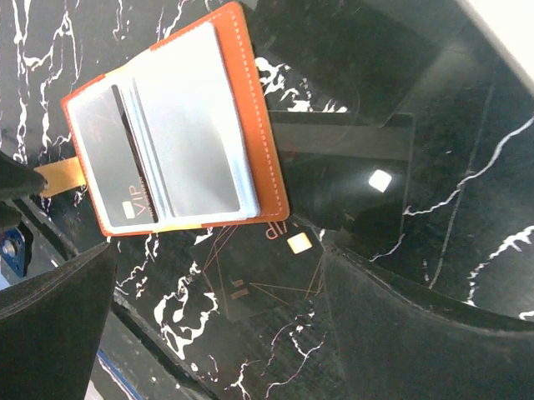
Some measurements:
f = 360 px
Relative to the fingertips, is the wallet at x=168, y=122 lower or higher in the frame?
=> Higher
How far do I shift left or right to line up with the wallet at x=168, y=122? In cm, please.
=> left 2.6
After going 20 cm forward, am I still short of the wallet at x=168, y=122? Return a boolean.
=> False
